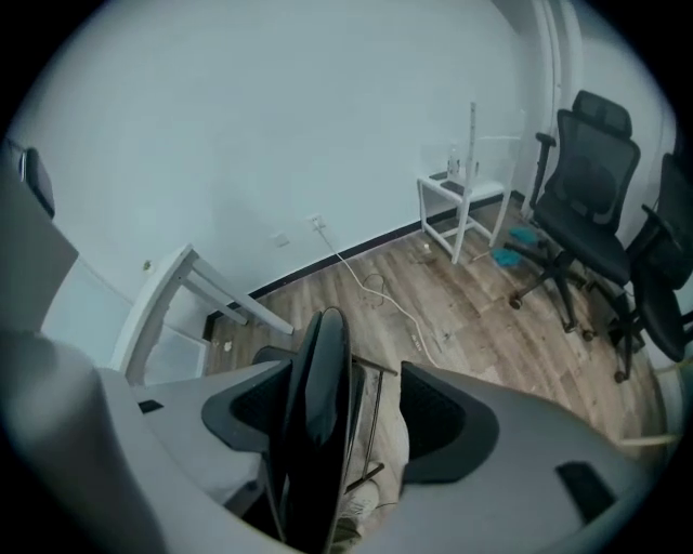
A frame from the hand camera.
As far as I can tell, the surface at column 280, row 237 is 98.5 cm from the camera.
The distance of the surface at column 396, row 322 from the surface at column 280, row 237 is about 86.6 cm.
In the real scene, the surface at column 374, row 400 and the surface at column 363, row 334 are separated by 33.6 cm, point to point.
The camera is separated from the surface at column 310, row 234 by 102.3 cm.
Checking the surface at column 374, row 400 against the surface at column 347, row 185, the farther from the camera turns out to be the surface at column 347, row 185.
As the crow flies, the surface at column 264, row 284 to the surface at column 347, row 185 is 94.3 cm.
